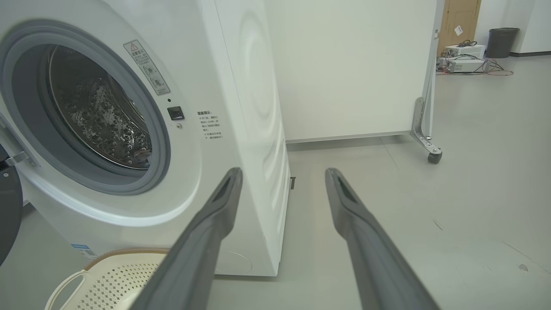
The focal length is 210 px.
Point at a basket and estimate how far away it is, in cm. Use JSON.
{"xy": [115, 276], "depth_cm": 54.3}
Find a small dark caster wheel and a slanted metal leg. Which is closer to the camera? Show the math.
Small dark caster wheel: at (435, 157), depth ≈ 82.8 cm
Slanted metal leg: at (418, 134), depth ≈ 92.9 cm
Compare the depths: 82.8 < 92.9
Closer: small dark caster wheel
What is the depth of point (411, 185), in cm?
77.8
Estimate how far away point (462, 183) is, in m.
0.74
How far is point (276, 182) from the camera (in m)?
0.61
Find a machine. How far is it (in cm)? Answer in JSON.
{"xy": [140, 100], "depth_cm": 32.7}
